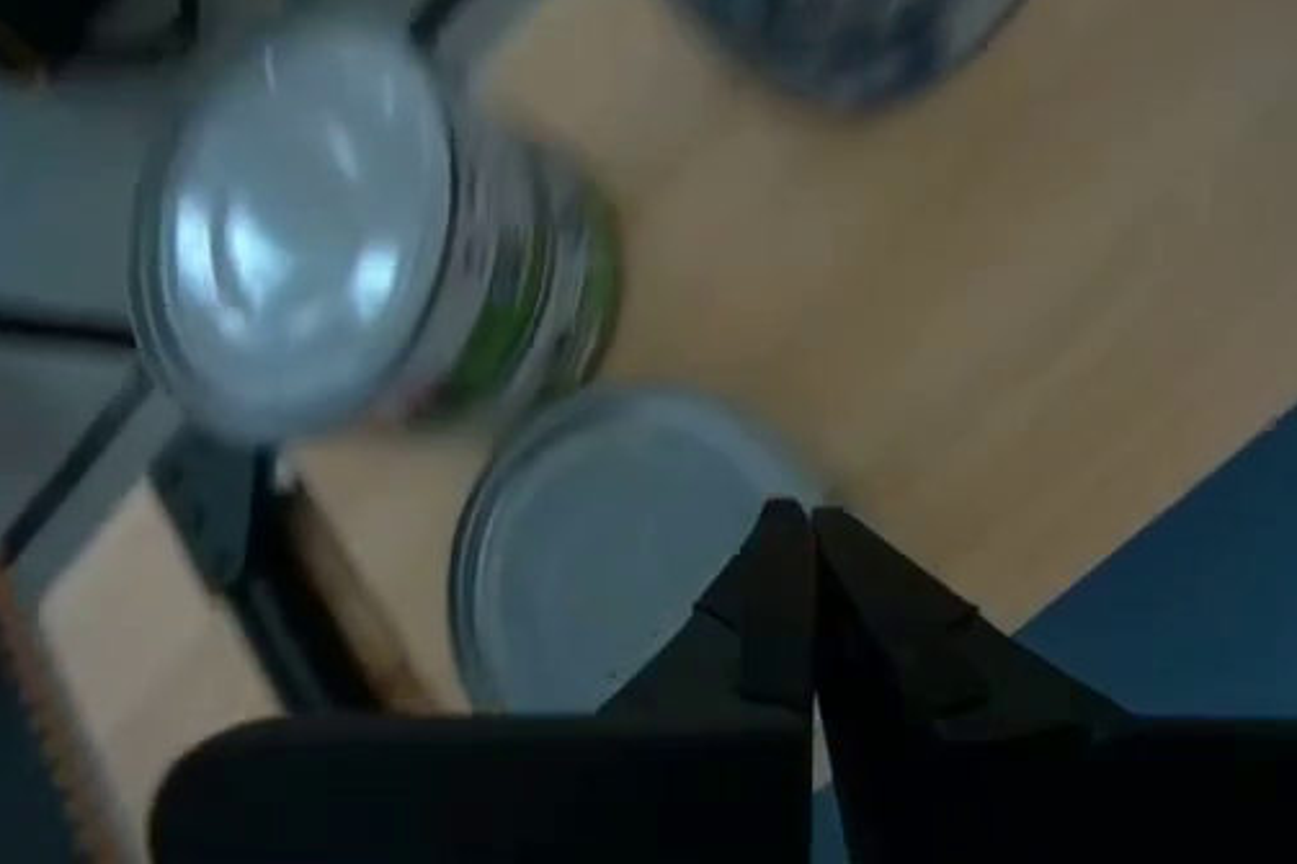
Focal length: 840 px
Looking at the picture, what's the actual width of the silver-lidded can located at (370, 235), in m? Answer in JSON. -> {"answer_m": 0.098}
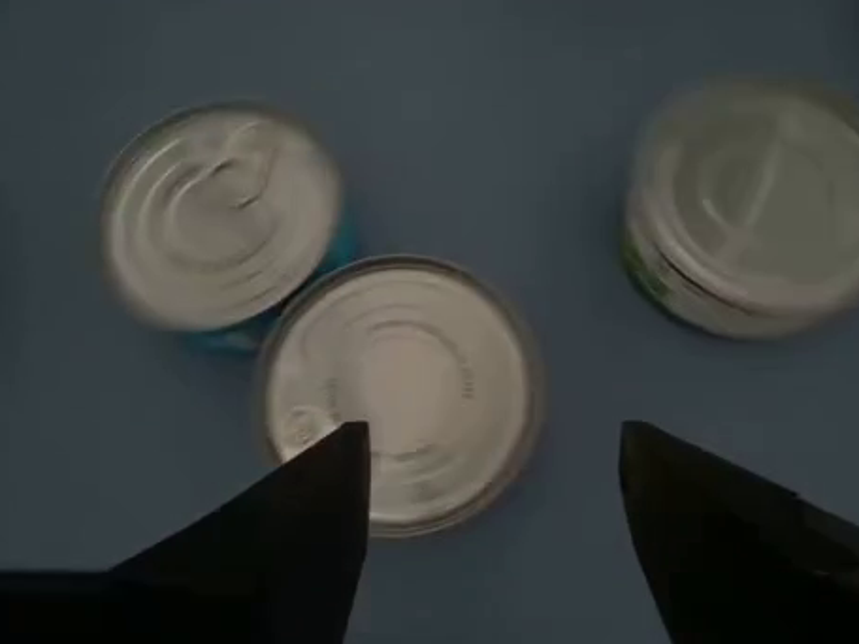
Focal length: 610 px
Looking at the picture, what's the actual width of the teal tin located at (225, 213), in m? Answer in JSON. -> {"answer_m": 0.085}
